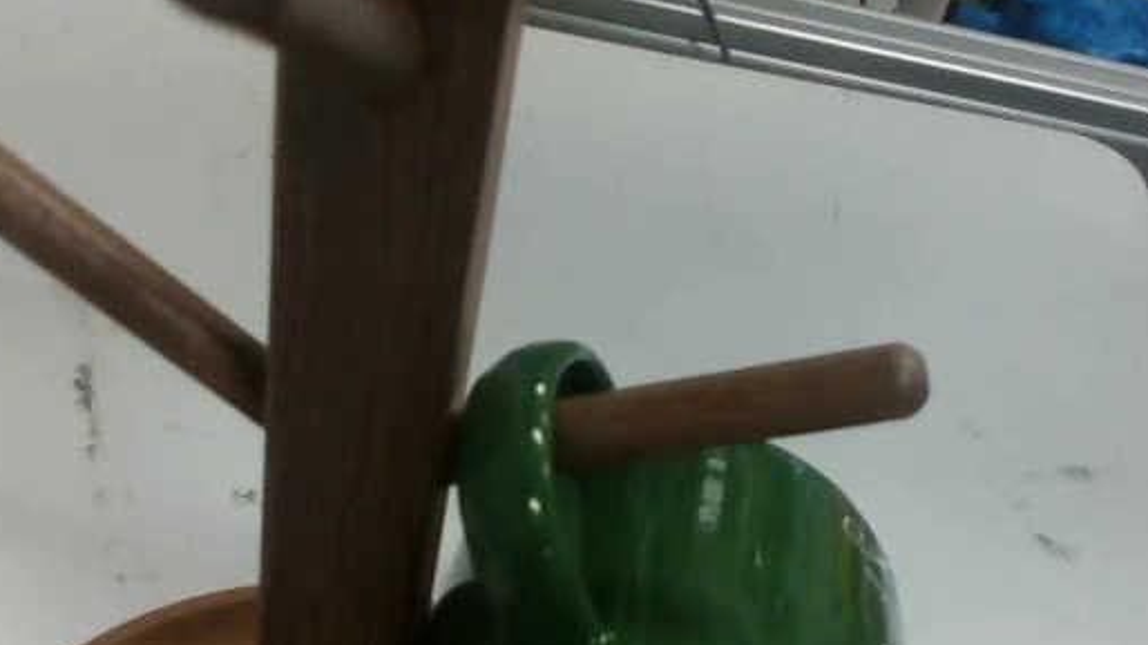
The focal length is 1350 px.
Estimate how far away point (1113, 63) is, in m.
0.83
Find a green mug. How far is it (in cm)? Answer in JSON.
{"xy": [735, 572], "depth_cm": 19.0}
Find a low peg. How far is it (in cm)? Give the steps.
Location: (744, 411)
Endpoints: (557, 438), (927, 376)
Apparent size = sqrt((927 - 557)**2 + (438 - 376)**2) = 375 px
Actual size ~ 4.8 cm
Distance = focal length * actual size / apparent size = 1350 * 4.8 / 375 = 17.3 cm
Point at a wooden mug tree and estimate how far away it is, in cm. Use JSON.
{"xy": [367, 384], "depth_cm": 16.8}
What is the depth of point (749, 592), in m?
0.19
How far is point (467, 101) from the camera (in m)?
0.14
